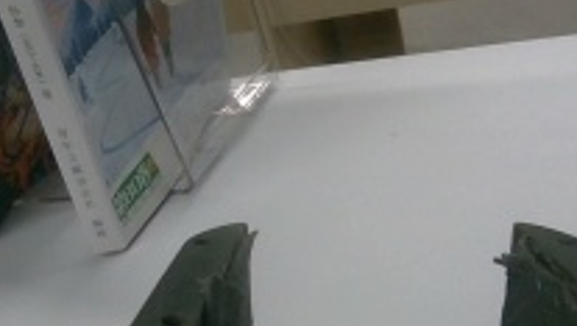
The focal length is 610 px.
The straight-line distance between the surface at (151,1) and the surface at (344,291) is 0.191 meters.
Ranking the surface at (469,291) and the surface at (32,79) by depth, the farther comes out as the surface at (32,79).
By my estimate, the surface at (73,62) is 0.276 meters from the camera.
The camera is separated from the surface at (157,18) by 0.340 meters.
The camera sees the surface at (151,1) at a depth of 0.336 meters.
The straight-line distance between the surface at (157,18) and the surface at (32,79) is 0.093 meters.
The distance from the camera to the surface at (163,26) is 0.346 meters.
